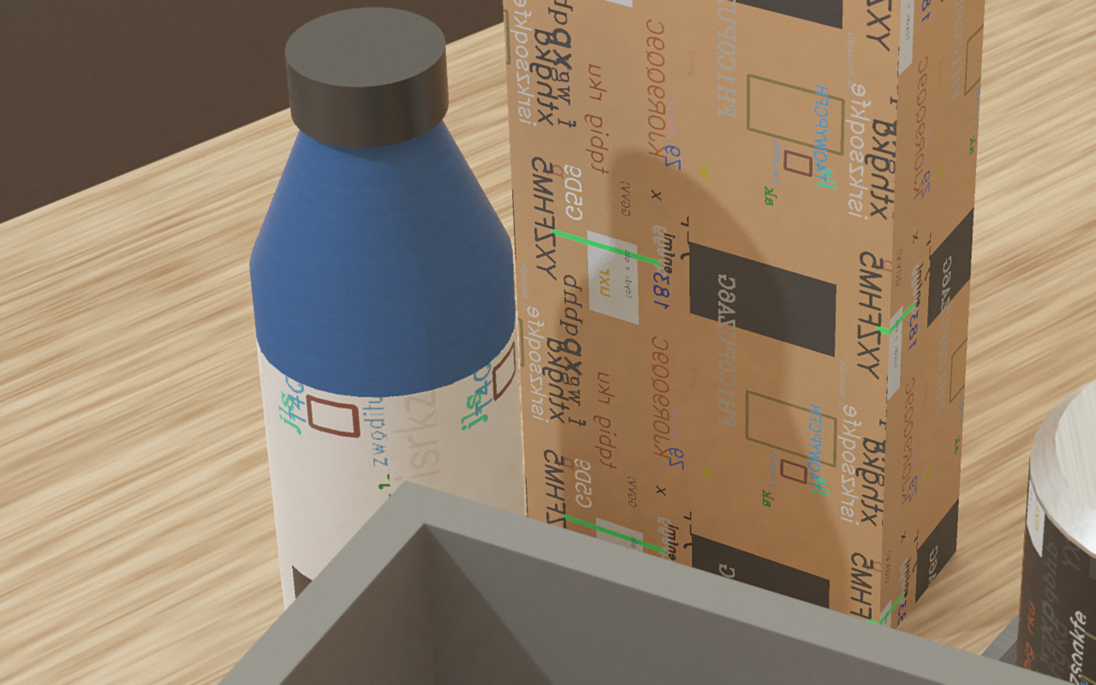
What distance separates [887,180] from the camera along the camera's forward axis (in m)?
0.611

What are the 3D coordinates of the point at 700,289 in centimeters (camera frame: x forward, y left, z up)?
(65.1, -3.1, 1.1)

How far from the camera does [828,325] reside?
0.638 m

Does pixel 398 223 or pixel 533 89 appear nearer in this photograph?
pixel 398 223

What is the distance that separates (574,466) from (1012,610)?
101 millimetres

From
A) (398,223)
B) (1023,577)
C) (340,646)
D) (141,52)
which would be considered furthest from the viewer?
(141,52)

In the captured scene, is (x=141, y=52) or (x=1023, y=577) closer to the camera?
(x=1023, y=577)

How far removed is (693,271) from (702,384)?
0.092ft

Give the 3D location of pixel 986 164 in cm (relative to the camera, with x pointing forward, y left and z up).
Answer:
(84.0, -11.6, 4.7)

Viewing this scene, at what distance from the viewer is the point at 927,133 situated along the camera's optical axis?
618 mm

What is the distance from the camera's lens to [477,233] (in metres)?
0.603

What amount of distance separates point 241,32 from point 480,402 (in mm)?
397

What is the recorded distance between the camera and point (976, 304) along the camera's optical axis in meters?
0.786

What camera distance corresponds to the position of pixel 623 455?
2.257 ft

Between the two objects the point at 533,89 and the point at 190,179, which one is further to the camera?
the point at 190,179

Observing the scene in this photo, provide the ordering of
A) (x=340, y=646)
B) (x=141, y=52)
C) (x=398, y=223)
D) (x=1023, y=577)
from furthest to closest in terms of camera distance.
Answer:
(x=141, y=52) → (x=398, y=223) → (x=1023, y=577) → (x=340, y=646)

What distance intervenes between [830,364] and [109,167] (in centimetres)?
39.2

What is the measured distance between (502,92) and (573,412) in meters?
0.208

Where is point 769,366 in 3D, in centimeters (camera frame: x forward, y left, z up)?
(65.2, -4.6, -0.5)

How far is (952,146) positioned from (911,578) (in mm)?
104

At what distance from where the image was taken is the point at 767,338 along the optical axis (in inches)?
25.53

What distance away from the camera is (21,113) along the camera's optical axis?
0.949 metres

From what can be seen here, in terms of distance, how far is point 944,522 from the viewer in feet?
2.271
